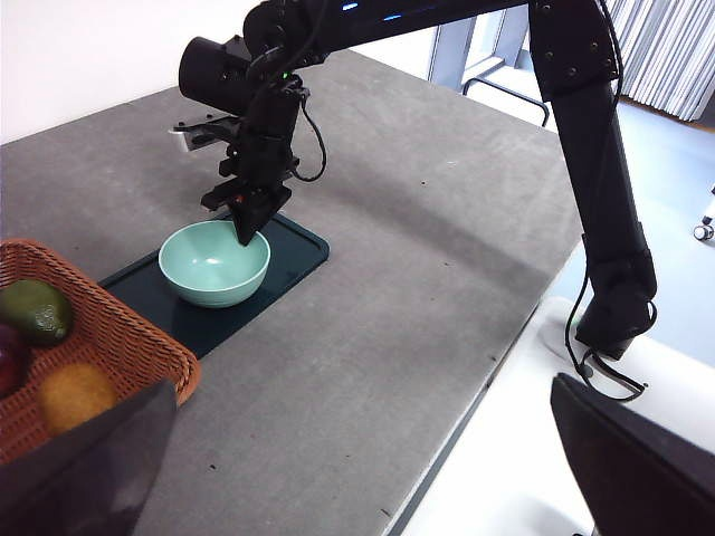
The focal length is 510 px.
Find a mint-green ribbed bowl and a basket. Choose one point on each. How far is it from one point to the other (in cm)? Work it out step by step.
Mint-green ribbed bowl: pixel (215, 262), depth ~ 62.7 cm
Basket: pixel (113, 324), depth ~ 49.7 cm
Gap in the image plane ~ 8.6 cm
Depth gap = 62.7 - 49.7 = 13.0 cm
Distance = sqrt(gap in the image plane**2 + depth gap**2) = sqrt(8.6**2 + 13.0**2) = 15.6 cm
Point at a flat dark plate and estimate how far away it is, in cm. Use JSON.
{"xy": [293, 249], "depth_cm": 68.1}
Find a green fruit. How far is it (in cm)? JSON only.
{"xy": [34, 312], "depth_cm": 48.5}
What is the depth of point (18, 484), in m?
0.078
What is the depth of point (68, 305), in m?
0.513
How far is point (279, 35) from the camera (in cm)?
48.1
